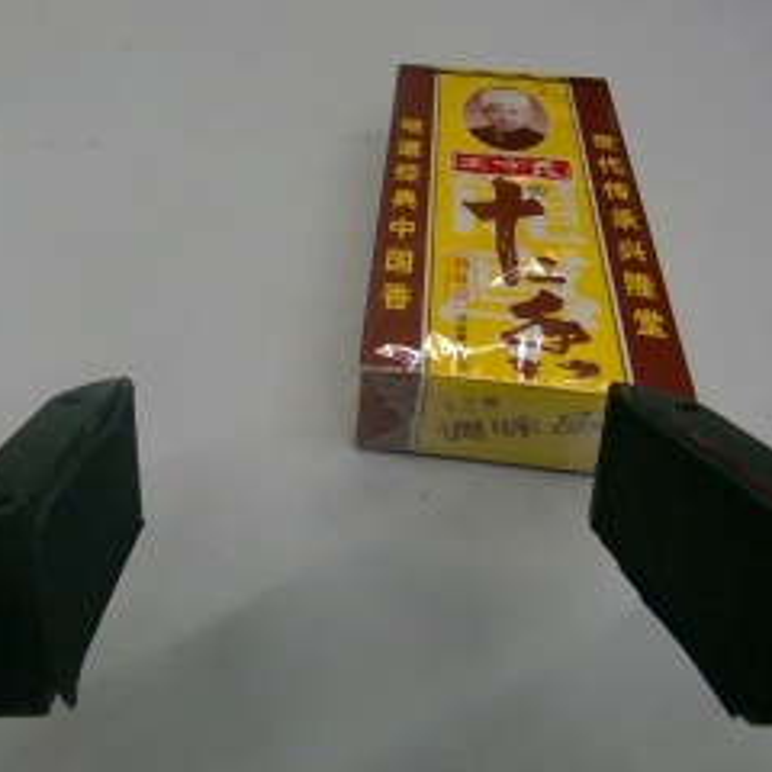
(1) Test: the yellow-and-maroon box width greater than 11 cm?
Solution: No
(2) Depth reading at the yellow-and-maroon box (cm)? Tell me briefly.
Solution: Measured from the camera, the yellow-and-maroon box is 13.1 cm away.
